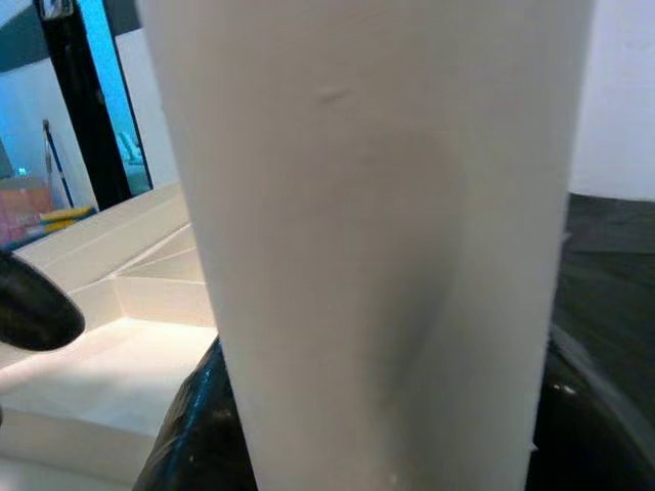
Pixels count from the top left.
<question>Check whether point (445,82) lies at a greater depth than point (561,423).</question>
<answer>No</answer>
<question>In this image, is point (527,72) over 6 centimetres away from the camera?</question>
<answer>No</answer>
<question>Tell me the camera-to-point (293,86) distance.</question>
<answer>4.0 centimetres from the camera.</answer>
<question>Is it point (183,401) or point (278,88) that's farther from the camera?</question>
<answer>I think point (183,401).</answer>
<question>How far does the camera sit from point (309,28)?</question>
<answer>3.8 centimetres or so.</answer>
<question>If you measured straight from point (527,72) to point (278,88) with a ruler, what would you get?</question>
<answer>Best guess: 2.6 centimetres.</answer>
